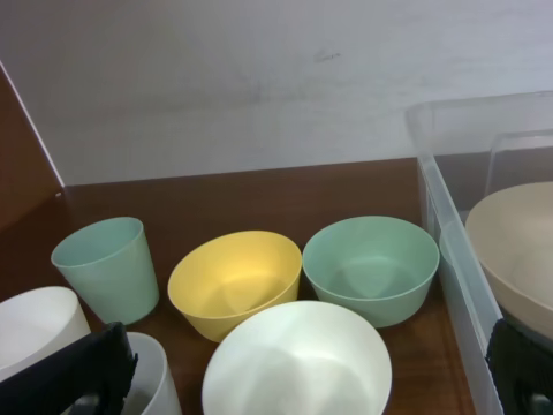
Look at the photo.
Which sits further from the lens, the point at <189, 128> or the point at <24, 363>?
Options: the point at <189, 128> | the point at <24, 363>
the point at <189, 128>

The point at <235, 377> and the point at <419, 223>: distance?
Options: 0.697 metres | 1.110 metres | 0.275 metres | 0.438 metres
0.275 metres

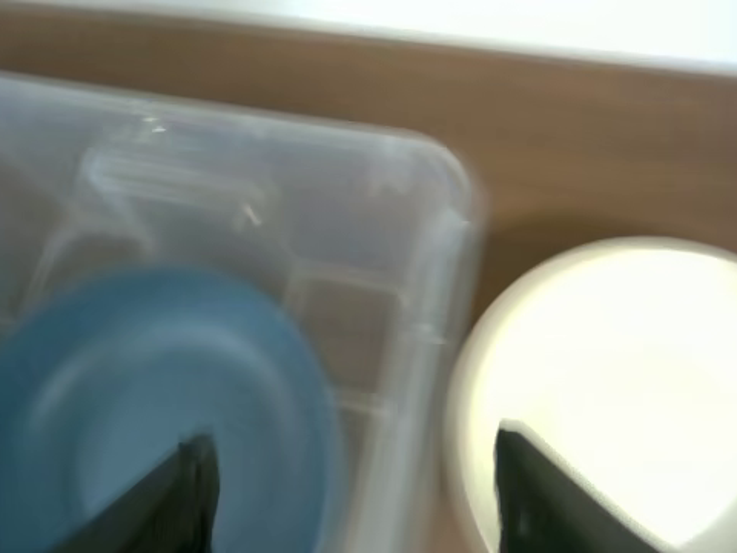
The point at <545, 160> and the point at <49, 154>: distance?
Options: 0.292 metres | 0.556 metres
0.292 metres

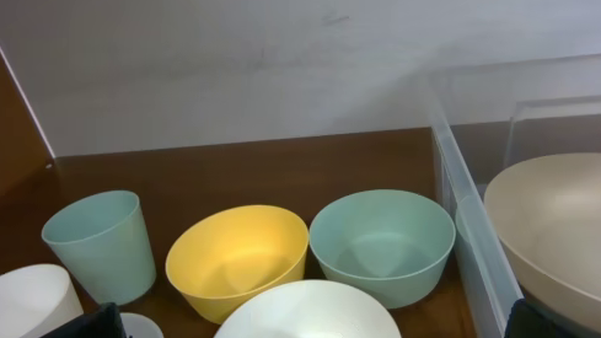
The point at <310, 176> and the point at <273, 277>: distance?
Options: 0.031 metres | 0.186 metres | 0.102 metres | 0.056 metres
0.186 metres

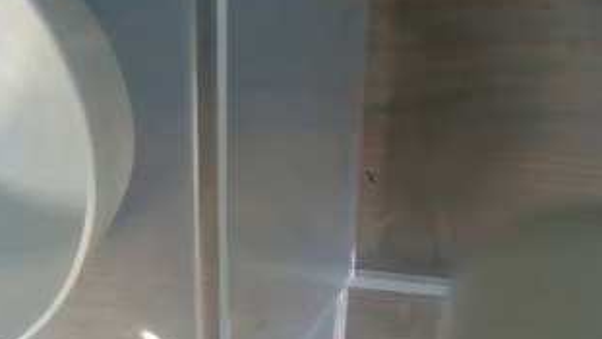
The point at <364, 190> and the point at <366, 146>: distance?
0.013 metres

